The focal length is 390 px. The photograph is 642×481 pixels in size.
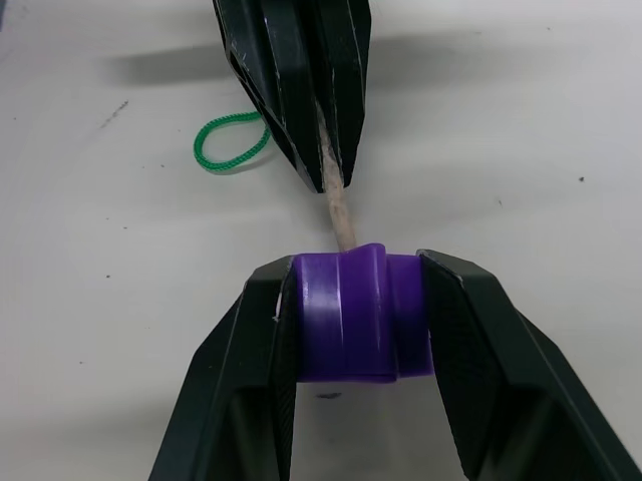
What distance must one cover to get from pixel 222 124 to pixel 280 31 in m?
0.063

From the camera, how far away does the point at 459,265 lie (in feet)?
0.275

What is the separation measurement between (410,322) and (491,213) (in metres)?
0.062

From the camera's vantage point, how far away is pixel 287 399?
72 mm

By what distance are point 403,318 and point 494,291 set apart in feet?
0.075

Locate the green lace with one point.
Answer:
(230, 144)

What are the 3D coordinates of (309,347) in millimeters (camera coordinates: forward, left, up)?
(84, 2, -24)

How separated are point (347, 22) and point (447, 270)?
0.065 meters

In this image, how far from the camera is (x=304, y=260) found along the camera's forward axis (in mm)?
91

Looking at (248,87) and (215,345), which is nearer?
(215,345)

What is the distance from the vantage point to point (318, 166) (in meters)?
0.101

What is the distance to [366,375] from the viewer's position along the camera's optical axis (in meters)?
0.081

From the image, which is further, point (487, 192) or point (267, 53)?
point (487, 192)

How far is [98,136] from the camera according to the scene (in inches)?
5.68

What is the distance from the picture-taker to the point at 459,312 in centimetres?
7.0

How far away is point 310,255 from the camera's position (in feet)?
0.297

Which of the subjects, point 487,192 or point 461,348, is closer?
point 461,348

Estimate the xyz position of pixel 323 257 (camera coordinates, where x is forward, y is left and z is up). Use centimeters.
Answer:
(9.1, -0.1, -0.5)
